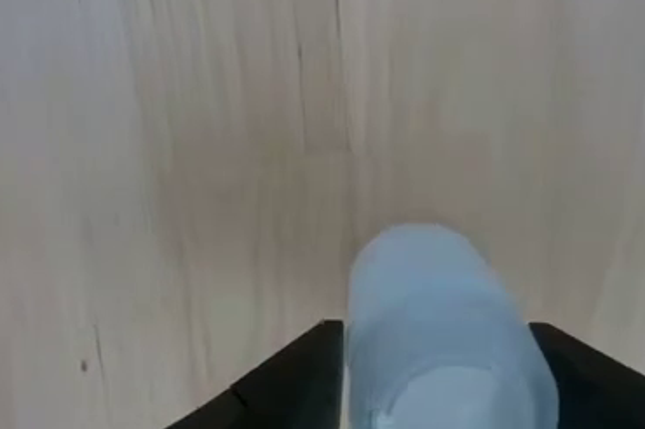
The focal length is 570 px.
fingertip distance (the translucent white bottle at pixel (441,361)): 26 mm
